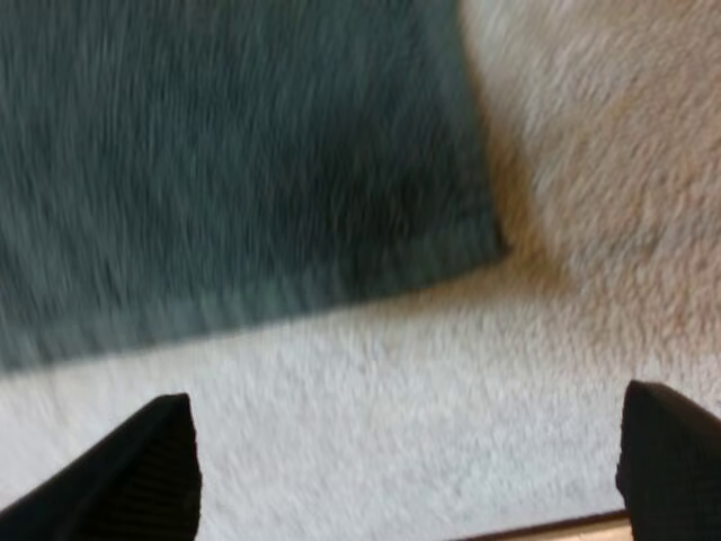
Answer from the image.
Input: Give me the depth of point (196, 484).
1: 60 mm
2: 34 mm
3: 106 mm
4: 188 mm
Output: 3
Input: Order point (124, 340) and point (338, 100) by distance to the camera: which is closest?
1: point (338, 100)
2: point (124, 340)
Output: 1
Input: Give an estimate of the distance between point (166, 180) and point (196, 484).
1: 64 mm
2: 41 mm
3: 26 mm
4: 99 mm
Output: 4
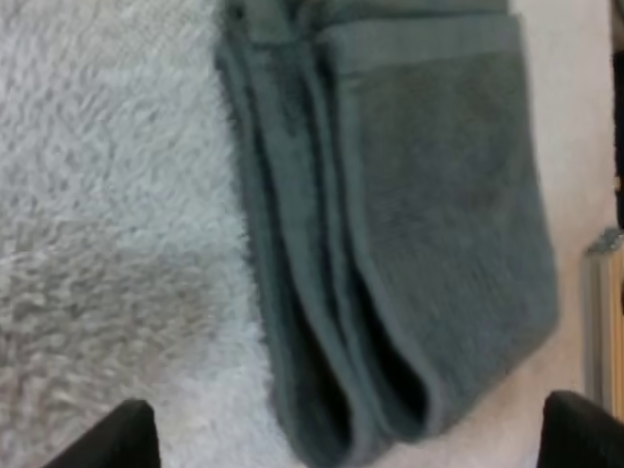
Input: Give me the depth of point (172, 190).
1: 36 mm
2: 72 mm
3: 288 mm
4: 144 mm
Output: 4
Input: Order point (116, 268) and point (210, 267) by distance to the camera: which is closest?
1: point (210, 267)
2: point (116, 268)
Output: 2
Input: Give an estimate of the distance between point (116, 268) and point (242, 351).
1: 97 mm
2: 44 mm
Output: 2
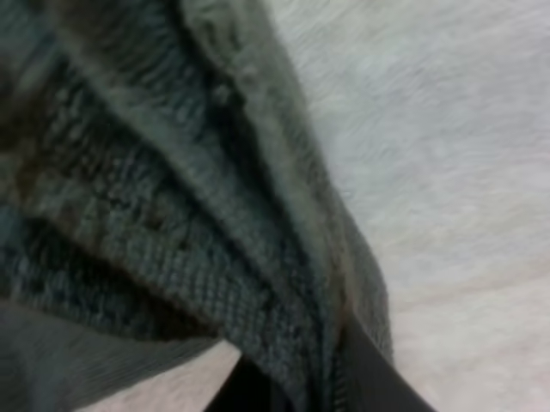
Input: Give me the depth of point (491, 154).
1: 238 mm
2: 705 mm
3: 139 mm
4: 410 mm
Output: 1
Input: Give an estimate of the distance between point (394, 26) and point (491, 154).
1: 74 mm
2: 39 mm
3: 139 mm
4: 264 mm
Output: 1
